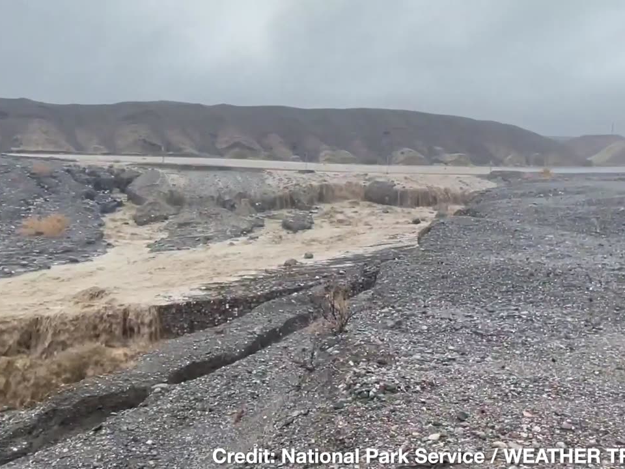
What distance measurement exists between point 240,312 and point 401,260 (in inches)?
104

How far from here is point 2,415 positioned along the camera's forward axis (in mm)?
8036

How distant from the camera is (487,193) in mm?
19177

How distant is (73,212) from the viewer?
62.1ft

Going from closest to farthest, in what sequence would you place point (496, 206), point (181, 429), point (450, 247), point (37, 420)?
point (181, 429) < point (37, 420) < point (450, 247) < point (496, 206)

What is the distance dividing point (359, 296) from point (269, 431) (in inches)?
142

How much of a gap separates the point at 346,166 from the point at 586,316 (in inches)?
956

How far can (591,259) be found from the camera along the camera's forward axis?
8861 mm

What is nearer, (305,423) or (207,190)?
(305,423)

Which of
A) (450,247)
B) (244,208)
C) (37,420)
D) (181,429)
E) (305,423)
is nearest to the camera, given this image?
(305,423)

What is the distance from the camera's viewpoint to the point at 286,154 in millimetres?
51860

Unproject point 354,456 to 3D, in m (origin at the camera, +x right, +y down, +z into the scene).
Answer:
(0.26, 1.35, 3.83)

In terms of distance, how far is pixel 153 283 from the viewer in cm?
1207

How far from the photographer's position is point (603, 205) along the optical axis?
13.3m

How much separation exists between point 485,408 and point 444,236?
711cm

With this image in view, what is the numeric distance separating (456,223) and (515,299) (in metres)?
4.79

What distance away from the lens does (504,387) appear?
4693 mm

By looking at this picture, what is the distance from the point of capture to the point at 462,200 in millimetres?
23235

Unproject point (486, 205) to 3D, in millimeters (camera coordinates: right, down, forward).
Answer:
(4308, -717, 15455)

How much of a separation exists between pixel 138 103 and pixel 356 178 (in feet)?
142

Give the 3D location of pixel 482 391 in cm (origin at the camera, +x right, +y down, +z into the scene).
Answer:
(125, 116, 462)

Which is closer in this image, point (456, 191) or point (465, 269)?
point (465, 269)

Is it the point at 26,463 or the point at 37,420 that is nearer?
the point at 26,463
